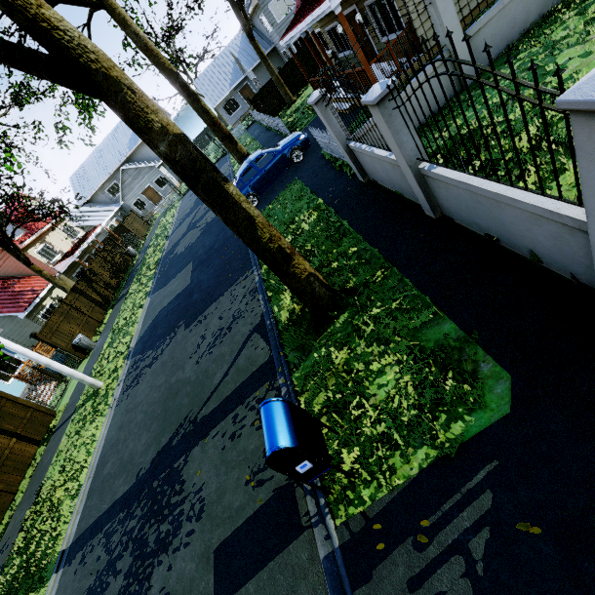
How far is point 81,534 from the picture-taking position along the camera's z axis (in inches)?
288

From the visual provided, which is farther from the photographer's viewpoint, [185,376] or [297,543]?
[185,376]

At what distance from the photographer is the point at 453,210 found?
5.24 metres

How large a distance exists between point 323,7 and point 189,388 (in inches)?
467

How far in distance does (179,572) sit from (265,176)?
12926 mm

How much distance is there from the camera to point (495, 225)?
438 cm

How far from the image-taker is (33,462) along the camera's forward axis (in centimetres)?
1204

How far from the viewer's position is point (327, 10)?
9645mm

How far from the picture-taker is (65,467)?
9.99m

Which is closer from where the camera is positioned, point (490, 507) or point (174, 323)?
point (490, 507)

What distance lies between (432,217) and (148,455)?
27.1ft

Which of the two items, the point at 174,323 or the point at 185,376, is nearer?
the point at 185,376

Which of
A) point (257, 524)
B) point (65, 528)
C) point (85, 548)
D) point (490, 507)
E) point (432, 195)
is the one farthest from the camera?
point (65, 528)

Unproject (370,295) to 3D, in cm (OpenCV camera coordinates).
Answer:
(135, -5, 577)

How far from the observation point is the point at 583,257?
3221 millimetres

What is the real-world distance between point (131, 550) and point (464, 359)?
6884mm

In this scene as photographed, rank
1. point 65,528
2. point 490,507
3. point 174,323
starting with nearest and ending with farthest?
point 490,507
point 65,528
point 174,323

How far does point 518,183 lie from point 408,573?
18.3 feet

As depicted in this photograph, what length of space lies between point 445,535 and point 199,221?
20.2 metres

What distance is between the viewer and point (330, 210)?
8.98m

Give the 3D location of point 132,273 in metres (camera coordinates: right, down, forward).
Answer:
(-12.61, -1.84, 24.03)

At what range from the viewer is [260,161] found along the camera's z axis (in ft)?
48.2

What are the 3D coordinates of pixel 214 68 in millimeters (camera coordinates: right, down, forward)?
(-10182, -28024, 38607)
